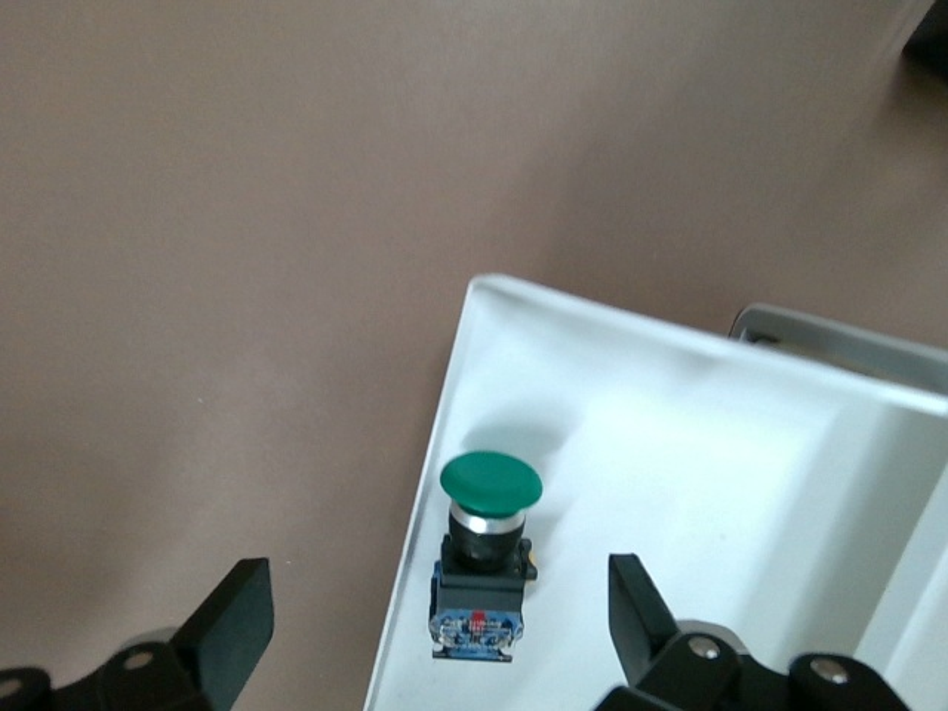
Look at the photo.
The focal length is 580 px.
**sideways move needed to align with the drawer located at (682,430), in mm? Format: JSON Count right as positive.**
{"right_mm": 95}

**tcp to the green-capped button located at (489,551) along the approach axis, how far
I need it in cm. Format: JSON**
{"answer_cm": 3.5}

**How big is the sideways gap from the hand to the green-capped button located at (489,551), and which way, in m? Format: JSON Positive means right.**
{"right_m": 0.015}

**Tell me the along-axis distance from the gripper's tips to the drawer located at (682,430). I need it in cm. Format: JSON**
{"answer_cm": 7.1}

